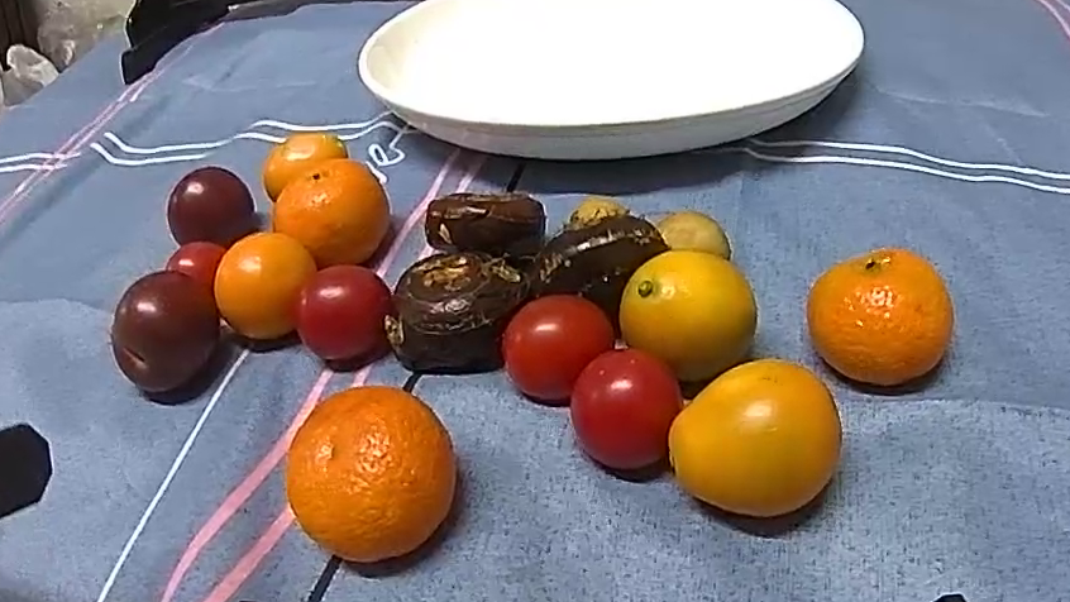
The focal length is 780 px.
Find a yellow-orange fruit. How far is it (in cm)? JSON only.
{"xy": [756, 434], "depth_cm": 17.4}
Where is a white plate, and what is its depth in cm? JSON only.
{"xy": [611, 55], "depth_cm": 40.8}
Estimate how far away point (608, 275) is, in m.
0.22
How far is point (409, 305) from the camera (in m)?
0.23
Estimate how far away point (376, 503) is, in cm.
17.4
